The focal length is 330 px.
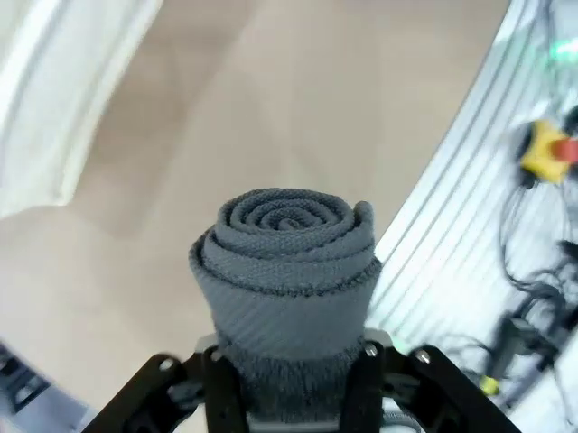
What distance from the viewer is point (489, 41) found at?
0.893 ft

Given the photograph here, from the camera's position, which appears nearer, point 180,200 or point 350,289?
point 350,289

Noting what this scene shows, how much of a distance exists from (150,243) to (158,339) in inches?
4.84

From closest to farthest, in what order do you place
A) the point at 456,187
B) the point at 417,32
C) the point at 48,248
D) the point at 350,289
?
the point at 350,289 < the point at 417,32 < the point at 48,248 < the point at 456,187

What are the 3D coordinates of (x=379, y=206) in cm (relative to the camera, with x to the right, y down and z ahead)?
(9.0, -1.5, 31.5)

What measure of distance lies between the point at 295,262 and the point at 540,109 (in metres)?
0.58

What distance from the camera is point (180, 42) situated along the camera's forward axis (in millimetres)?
282

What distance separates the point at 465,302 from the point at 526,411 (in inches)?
15.51

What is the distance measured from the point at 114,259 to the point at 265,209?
0.972 ft

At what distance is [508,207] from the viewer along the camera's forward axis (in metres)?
0.45

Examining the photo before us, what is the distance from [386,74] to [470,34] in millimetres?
117

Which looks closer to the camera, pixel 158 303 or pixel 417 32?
pixel 417 32

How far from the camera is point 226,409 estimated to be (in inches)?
3.08

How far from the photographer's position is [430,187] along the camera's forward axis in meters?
0.46

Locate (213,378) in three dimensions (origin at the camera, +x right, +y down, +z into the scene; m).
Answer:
(-0.023, 0.047, 0.089)

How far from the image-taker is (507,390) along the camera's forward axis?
51.7 cm

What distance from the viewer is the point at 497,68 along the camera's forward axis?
0.41m

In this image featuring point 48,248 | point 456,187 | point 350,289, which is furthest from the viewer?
point 456,187

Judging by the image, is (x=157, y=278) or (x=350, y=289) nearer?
(x=350, y=289)

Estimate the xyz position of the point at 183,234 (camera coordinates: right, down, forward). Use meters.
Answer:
(-0.108, 0.014, 0.326)

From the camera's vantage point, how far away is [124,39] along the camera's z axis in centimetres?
25.3

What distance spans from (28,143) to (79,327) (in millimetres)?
264

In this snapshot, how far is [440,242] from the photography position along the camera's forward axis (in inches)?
18.46
